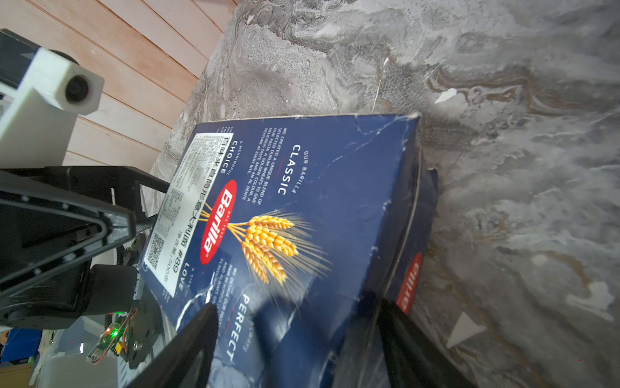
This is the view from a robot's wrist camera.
pixel (131, 187) depth from viewpoint (cm):
21
camera-to-pixel (522, 370) distance (cm):
9
closer: pixel (102, 277) or pixel (425, 90):
pixel (425, 90)
distance camera to pixel (241, 164) (cm):
15
distance camera to pixel (298, 348) (cm):
8
camera range to pixel (361, 90) (cm):
19
pixel (298, 348) / pixel (241, 164) distance (cm):
11
